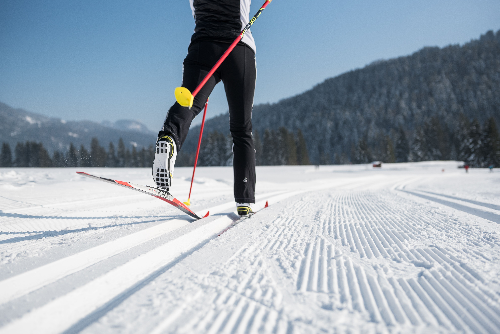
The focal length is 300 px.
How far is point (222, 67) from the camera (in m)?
1.733
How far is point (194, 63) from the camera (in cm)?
168.4
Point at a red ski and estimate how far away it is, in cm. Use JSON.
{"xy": [148, 191], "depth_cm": 140.7}
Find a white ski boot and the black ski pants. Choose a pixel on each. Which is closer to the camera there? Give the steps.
White ski boot: at (164, 162), depth ≈ 144.7 cm
Black ski pants: at (237, 104), depth ≈ 179.5 cm
Depths: 144.7 < 179.5
Answer: white ski boot
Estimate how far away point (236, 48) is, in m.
1.736
